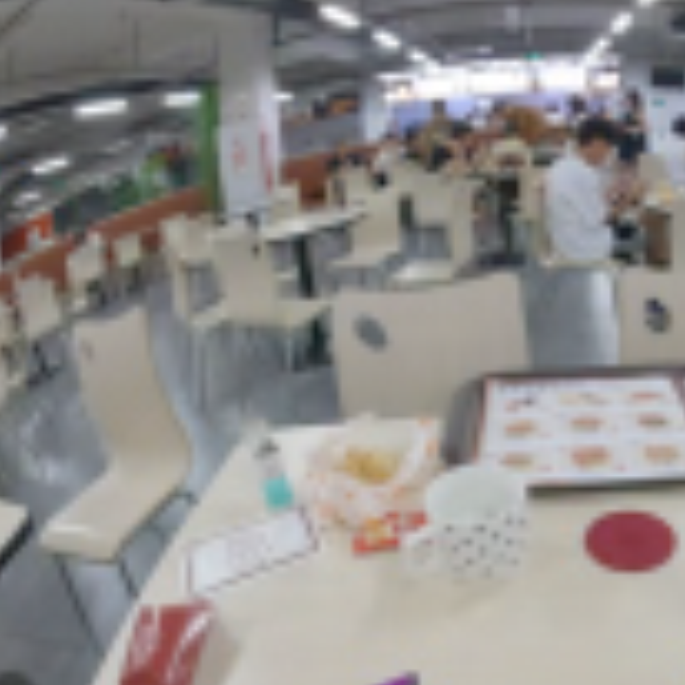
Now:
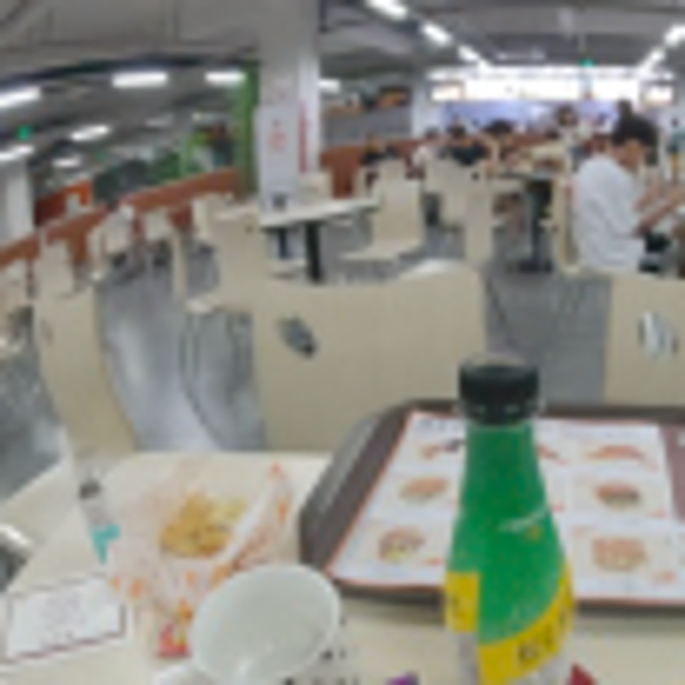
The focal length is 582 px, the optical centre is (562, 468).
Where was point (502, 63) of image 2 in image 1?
[449, 62]
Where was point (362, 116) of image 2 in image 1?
[314, 125]
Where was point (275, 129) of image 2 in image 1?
[236, 146]
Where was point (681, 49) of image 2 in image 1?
[627, 36]
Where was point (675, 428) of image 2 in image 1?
[680, 377]
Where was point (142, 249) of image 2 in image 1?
[116, 275]
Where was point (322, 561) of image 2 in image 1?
hidden
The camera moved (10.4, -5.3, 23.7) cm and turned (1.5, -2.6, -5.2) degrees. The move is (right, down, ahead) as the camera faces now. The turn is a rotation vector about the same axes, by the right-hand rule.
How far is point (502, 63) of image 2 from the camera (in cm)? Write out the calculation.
In image 1: (449, 62)
Lens distortion: too large to triangulate
Depth ≈ 592.7 cm
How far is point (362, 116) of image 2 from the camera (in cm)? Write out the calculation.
In image 1: (314, 125)
Lens distortion: too large to triangulate
Depth ≈ 577.7 cm
